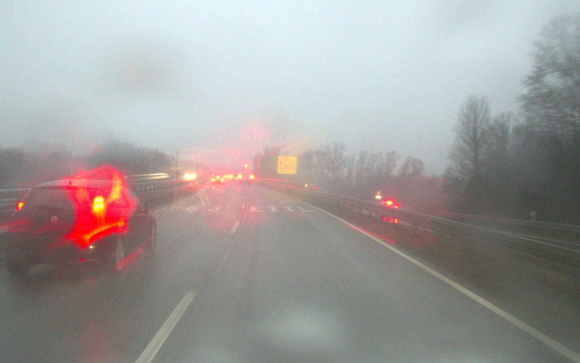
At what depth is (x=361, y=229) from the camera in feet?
53.5

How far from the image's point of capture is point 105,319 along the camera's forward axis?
5.81 metres

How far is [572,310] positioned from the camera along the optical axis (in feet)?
20.7

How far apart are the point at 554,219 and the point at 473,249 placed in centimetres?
2357

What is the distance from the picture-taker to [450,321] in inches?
235

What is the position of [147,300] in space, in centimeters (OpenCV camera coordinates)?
(-177, 140, 664)

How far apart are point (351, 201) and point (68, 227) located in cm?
6996

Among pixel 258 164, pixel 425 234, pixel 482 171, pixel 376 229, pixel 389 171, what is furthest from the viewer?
pixel 389 171

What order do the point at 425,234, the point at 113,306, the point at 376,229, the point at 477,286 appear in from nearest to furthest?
the point at 113,306 → the point at 477,286 → the point at 425,234 → the point at 376,229

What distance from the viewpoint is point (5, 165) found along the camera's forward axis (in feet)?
21.4

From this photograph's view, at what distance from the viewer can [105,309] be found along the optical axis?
6223mm

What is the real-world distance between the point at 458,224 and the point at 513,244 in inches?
80.4

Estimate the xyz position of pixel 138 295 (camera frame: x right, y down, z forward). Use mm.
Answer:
(-1924, 1379, 6812)

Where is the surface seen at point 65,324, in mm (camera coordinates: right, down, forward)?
(-2597, 1575, 6213)

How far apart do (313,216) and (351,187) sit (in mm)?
9335

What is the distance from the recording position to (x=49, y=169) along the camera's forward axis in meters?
6.70

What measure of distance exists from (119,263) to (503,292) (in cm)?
590

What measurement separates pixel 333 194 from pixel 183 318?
6394cm

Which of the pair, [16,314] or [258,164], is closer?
[16,314]

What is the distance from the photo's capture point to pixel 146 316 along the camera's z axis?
19.8ft

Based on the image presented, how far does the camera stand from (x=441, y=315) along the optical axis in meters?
6.11

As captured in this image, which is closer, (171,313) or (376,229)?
(171,313)

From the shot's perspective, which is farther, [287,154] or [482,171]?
[287,154]
